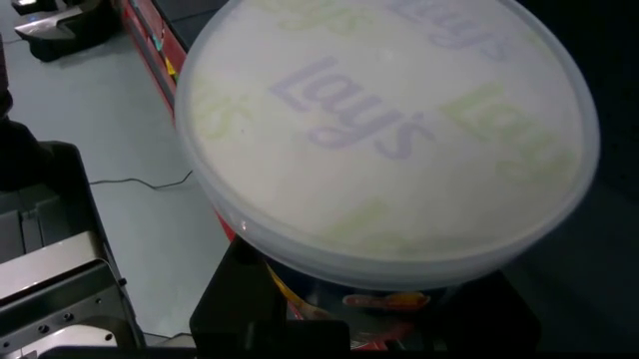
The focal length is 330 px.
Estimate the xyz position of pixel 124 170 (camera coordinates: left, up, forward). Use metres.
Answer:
(0.875, 0.047, 1.475)

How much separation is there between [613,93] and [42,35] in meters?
2.396

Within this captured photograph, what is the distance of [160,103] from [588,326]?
1836 millimetres

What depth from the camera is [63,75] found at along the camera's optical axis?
1866 mm

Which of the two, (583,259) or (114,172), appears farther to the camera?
(114,172)

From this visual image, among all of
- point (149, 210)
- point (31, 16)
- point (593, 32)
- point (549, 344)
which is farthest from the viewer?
point (31, 16)

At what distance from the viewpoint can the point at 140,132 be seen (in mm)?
1590

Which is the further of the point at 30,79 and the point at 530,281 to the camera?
the point at 30,79

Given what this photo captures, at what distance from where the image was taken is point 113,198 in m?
1.411

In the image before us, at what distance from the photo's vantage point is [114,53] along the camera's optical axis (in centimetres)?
194.4

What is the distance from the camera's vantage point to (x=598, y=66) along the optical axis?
30.2 cm

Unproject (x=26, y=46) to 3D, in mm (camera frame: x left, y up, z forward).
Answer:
(1808, 835, 2028)

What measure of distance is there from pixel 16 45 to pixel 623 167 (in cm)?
289.1

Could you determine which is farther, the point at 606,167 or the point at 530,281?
the point at 606,167

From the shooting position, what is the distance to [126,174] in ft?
4.791

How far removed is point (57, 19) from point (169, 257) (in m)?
1.526

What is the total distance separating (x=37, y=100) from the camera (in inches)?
69.59

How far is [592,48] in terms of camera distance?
30.0 cm

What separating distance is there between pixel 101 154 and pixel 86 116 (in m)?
0.305

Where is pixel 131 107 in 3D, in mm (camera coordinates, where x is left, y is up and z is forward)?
(964, 379, 1684)

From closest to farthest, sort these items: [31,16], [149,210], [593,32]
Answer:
[593,32] → [149,210] → [31,16]

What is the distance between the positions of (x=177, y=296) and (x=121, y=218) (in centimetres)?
44.6

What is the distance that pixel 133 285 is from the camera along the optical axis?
1.199 metres
